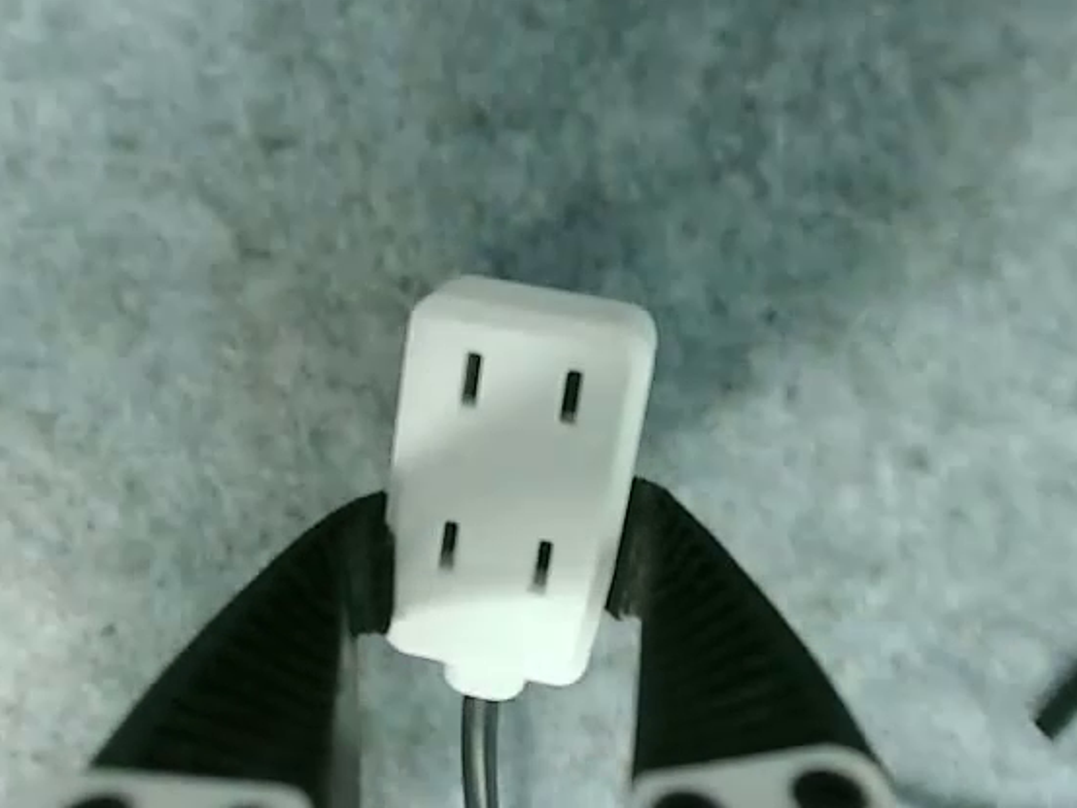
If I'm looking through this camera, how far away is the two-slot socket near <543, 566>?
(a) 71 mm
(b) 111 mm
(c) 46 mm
(b) 111 mm
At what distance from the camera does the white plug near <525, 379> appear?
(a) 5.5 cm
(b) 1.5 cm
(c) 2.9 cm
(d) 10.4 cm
(d) 10.4 cm
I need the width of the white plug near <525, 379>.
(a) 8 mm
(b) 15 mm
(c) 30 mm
(c) 30 mm
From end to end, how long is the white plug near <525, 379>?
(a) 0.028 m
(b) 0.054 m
(b) 0.054 m
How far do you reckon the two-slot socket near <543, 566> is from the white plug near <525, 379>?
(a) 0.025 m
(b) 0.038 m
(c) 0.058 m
(a) 0.025 m
